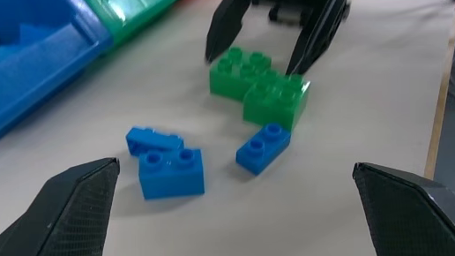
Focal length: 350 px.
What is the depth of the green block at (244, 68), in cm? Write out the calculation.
Physical size ≈ 4.2 cm
Edge pixels: (211, 93), (263, 54)
Size in the image = sqrt((263 - 211)^2 + (93 - 54)^2) = 65 px
Depth = focal length * physical size / size in the image = 350 * 4.2 / 65 = 22.6 cm
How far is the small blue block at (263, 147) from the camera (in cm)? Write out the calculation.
Physical size ≈ 1.6 cm
Edge pixels: (253, 137), (274, 158)
Size in the image = sqrt((274 - 253)^2 + (158 - 137)^2) = 30 px
Depth = focal length * physical size / size in the image = 350 * 1.6 / 30 = 18.7 cm
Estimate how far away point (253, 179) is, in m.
0.183
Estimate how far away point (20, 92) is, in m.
0.197
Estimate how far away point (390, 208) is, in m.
0.083
